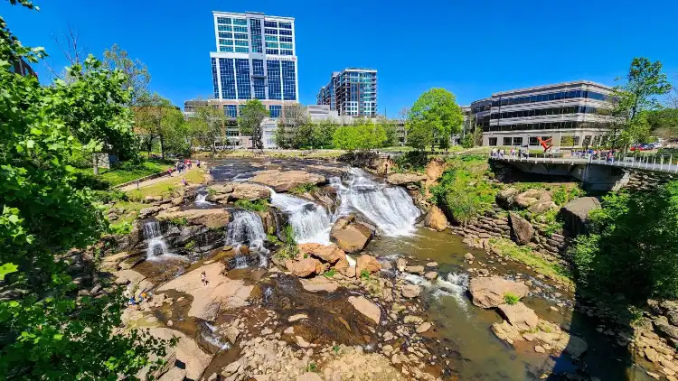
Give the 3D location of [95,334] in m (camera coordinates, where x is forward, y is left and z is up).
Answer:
(5.38, 4.46, -2.64)

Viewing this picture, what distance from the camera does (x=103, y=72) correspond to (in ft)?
22.2

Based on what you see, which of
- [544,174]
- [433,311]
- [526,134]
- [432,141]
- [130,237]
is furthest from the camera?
[526,134]

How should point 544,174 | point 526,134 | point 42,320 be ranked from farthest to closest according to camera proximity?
point 526,134 > point 544,174 > point 42,320

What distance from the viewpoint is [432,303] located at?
1808 centimetres

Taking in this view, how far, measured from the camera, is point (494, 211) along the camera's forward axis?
3136 centimetres

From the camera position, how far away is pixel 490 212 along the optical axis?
31.4 metres

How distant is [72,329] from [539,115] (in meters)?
82.6

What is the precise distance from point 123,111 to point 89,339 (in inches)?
203

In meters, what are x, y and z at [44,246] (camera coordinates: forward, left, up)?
(5.21, 5.22, -0.99)

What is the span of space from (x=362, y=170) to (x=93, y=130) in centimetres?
4606

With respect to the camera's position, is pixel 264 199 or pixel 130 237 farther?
pixel 264 199

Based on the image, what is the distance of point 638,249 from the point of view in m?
16.0

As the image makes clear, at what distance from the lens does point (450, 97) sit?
5381 cm

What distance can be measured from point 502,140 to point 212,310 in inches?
3181

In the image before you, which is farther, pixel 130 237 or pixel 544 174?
pixel 544 174

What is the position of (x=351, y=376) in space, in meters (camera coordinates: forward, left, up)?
(12.41, -0.52, -7.84)

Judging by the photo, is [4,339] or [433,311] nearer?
[4,339]

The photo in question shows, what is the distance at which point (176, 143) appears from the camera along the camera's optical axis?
6444 centimetres

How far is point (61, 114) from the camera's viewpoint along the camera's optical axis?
6.29 metres

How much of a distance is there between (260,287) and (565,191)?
3008cm

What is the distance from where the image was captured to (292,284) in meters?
19.3

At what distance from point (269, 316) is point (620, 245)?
68.1ft
